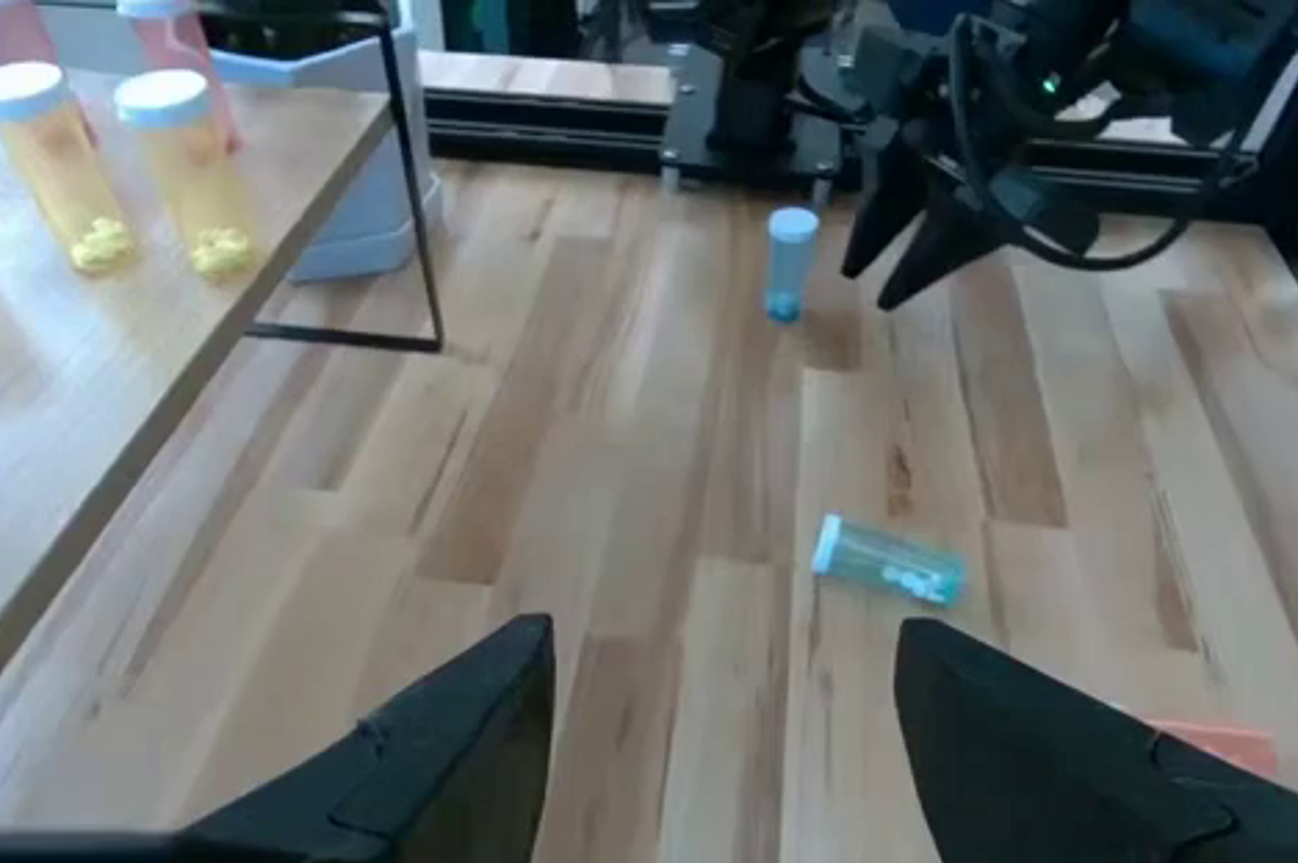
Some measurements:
**Question:** Set the gripper width for the yellow medicine bottle at [20, 92]: how wide is it? Report lengths in cm.
**Answer:** 2.3 cm

**Question:** Please estimate how far the yellow medicine bottle at [20, 92] lies from the white cap at [161, 98].
1: 7.0 cm
2: 11.3 cm
3: 4.4 cm
**Answer:** 3

**Question:** please estimate depth for the white cap at [161, 98]
1: 37.8 cm
2: 26.8 cm
**Answer:** 2

**Question:** How much distance separates the camera from the yellow medicine bottle at [20, 92]?
1: 50.5 cm
2: 26.9 cm
**Answer:** 2

